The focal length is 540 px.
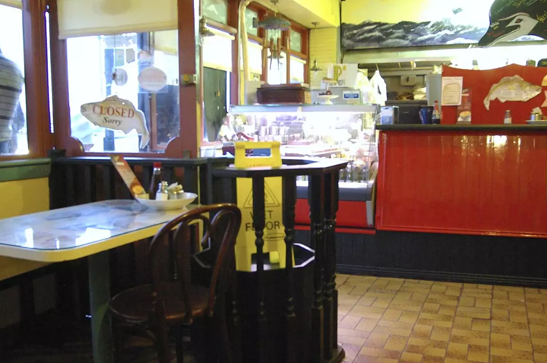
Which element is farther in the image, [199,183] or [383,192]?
[383,192]

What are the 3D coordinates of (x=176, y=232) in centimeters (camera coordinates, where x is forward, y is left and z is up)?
(210, 37, -20)

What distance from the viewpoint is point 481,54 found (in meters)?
9.03

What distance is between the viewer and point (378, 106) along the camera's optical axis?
513 cm

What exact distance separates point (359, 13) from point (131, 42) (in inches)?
273

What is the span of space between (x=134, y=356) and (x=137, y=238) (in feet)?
3.75

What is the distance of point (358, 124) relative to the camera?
5.28m

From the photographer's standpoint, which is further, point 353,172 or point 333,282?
point 353,172

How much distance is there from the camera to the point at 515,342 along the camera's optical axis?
3.24 metres

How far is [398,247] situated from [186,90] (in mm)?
2406

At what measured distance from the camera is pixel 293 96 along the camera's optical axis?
5.27 m

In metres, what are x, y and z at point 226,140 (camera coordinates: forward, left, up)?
(5.33, 0.46, 0.40)

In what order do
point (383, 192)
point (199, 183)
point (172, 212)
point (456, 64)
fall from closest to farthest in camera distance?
point (172, 212)
point (199, 183)
point (383, 192)
point (456, 64)

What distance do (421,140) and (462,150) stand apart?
0.35 metres

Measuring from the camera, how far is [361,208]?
479 cm

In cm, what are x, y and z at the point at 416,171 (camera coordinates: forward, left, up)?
(465, -124, 9)

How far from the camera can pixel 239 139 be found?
16.9 ft

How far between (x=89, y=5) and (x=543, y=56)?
766 centimetres

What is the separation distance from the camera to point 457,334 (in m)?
3.38

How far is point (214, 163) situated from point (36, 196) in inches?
47.6

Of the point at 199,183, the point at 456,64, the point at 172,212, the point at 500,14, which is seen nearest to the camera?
the point at 172,212

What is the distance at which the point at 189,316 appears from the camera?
226cm

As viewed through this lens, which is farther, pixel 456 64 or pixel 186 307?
pixel 456 64
